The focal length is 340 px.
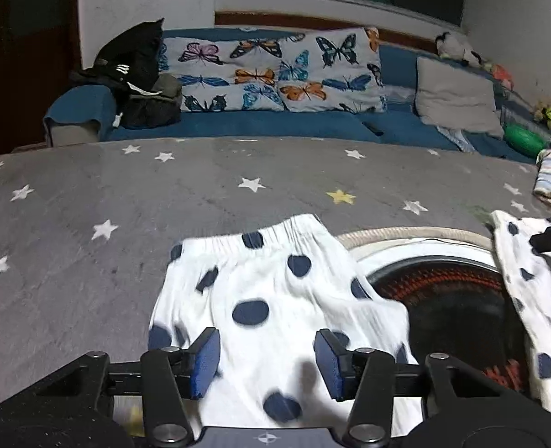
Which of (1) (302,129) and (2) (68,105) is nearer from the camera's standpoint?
(2) (68,105)

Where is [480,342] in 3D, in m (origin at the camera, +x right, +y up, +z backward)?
(0.141, -0.077, -0.191)

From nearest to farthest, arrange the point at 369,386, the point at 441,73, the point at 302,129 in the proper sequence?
the point at 369,386 < the point at 302,129 < the point at 441,73

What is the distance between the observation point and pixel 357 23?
7.044 ft

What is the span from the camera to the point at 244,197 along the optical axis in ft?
0.986

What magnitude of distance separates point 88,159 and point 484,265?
1.393ft

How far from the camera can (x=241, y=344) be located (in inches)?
6.83

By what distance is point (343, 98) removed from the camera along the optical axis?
5.361ft

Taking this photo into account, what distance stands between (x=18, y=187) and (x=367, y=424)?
39.7 cm

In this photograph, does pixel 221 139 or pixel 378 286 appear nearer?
pixel 378 286

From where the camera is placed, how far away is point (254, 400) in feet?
0.481

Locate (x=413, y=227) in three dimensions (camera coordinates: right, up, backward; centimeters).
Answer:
(12.2, -0.2, -28.5)

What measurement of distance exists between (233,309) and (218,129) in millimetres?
1192

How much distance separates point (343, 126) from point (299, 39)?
0.548 meters

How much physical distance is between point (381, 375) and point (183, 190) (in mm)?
258

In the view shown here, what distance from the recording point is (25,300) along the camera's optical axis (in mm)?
183

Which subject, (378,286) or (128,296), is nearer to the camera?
(128,296)

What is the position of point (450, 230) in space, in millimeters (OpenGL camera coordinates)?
(163, -3, -289)

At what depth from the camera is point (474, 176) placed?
399mm

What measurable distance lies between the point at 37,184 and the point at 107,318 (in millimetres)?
223

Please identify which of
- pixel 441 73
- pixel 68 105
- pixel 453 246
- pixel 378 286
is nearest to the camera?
pixel 378 286

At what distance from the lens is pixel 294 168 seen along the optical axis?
351 millimetres

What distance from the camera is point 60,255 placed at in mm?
221
